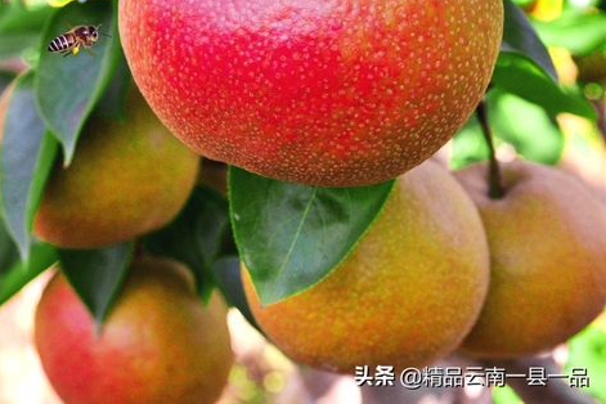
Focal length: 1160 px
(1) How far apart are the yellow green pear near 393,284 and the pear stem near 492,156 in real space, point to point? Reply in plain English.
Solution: Estimated: 7.9 centimetres.
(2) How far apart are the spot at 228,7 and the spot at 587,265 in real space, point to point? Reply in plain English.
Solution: Estimated: 18.8 centimetres.
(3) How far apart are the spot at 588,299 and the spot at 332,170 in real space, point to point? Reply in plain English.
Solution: Estimated: 15.7 centimetres.
